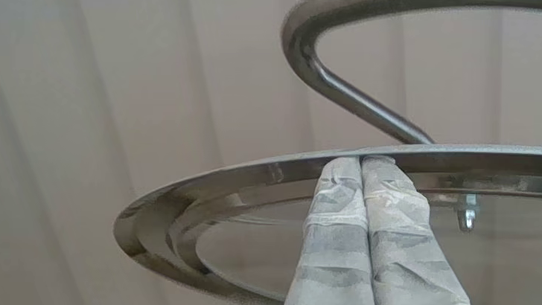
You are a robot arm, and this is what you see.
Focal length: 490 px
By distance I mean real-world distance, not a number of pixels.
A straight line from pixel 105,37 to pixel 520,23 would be 31.3 centimetres long.
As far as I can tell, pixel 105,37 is 38.4 centimetres from the camera.
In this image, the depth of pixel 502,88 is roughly 38.1 centimetres.
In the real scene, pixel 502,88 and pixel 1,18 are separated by 38.1 centimetres, point to point.
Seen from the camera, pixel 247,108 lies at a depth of 39.9 centimetres.
